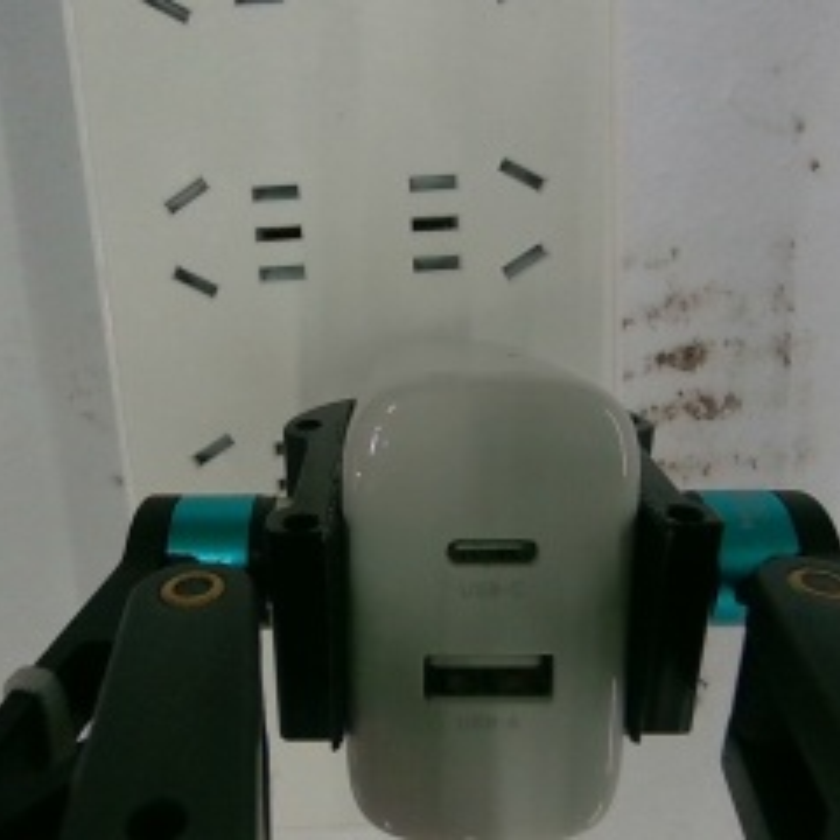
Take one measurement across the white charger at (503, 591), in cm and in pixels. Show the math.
Actual span ≈ 2.9 cm
Edge pixels: (351, 591), (624, 591)
Span in the image = 624 − 351 = 273 px
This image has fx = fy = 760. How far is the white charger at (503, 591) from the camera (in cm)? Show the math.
Depth = focal length × actual span / span in the image = 760 × 2.9 / 273 = 8.1 cm
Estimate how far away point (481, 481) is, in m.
0.079
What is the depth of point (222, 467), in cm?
13.0
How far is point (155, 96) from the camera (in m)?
0.119
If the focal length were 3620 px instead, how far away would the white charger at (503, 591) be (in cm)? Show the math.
Depth = focal length × actual span / span in the image = 3620 × 2.9 / 273 = 38.5 cm
